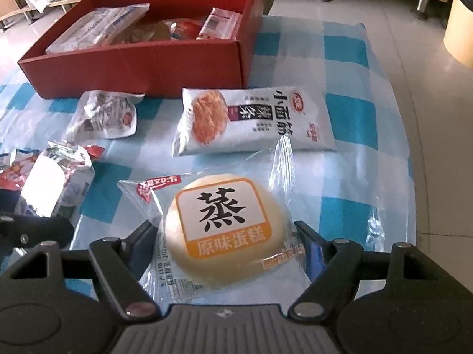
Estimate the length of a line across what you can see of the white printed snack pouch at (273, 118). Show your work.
True span ~ 13.5 cm
Endpoints: (179, 122), (328, 116)
Span in the image = sqrt((328 - 179)**2 + (122 - 116)**2) = 149 px
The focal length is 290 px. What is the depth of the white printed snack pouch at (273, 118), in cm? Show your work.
Depth = focal length * true span / span in the image = 290 * 13.5 / 149 = 26.3 cm
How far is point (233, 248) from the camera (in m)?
0.103
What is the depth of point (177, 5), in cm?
37.5
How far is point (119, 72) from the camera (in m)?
0.274
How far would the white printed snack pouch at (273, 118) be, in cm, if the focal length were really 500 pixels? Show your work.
Depth = focal length * true span / span in the image = 500 * 13.5 / 149 = 45.3 cm
